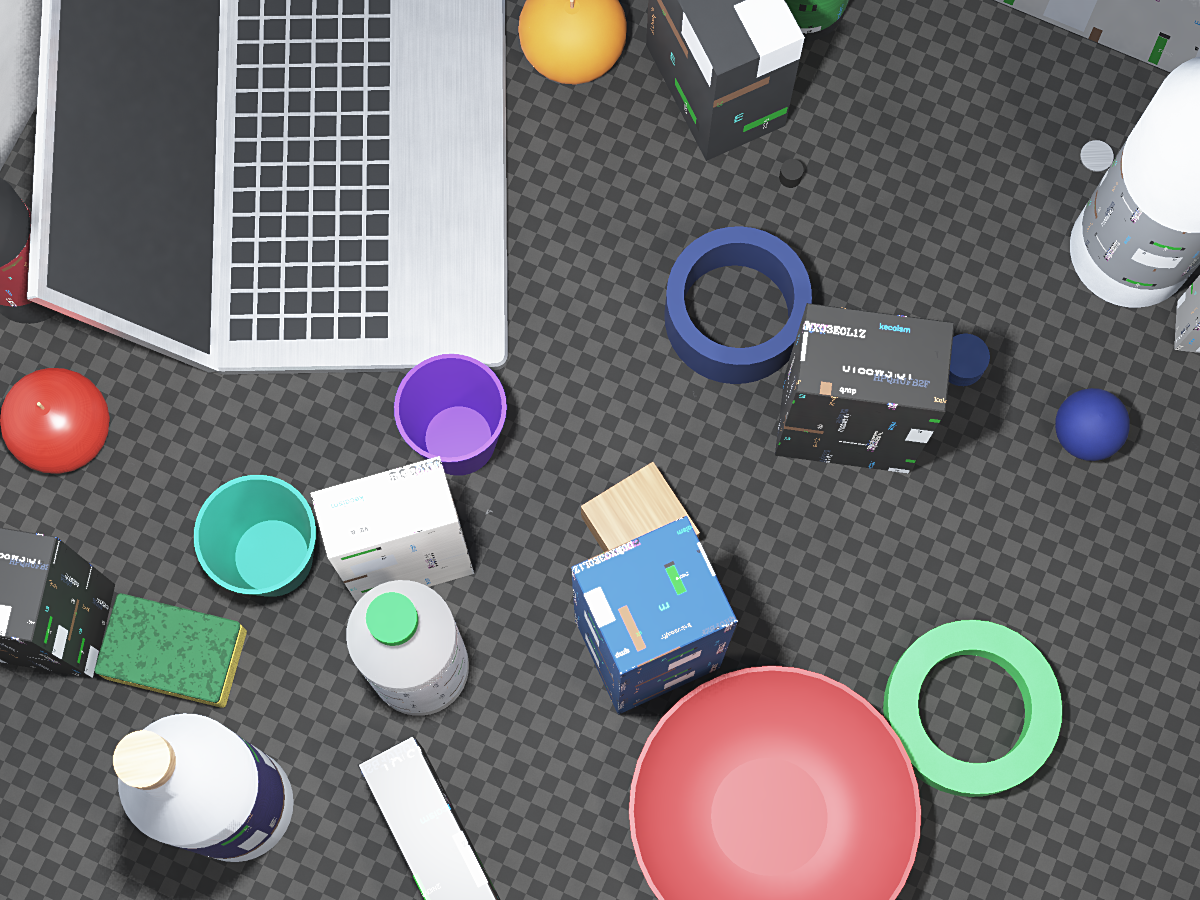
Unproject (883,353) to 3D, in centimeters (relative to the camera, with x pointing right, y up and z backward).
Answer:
(17.7, 6.0, -131.2)

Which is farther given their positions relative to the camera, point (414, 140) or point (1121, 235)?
point (414, 140)

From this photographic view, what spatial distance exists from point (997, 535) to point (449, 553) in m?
0.383

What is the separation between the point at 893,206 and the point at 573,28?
262 millimetres

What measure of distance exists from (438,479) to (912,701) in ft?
1.182

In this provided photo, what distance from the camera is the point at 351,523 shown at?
1.277 metres

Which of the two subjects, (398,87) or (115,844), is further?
(398,87)

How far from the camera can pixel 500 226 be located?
149.4cm

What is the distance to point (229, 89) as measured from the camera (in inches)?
59.82

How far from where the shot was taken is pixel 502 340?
1473mm

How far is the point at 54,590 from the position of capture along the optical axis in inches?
51.21

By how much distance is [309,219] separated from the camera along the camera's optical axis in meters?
1.495

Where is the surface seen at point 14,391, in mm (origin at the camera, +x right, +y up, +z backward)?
(-395, 39, -1418)

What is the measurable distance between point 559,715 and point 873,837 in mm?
224

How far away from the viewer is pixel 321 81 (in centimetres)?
152.0

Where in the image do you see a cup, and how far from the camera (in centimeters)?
(256, 536), 144.7 centimeters

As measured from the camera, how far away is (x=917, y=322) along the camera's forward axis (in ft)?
4.320
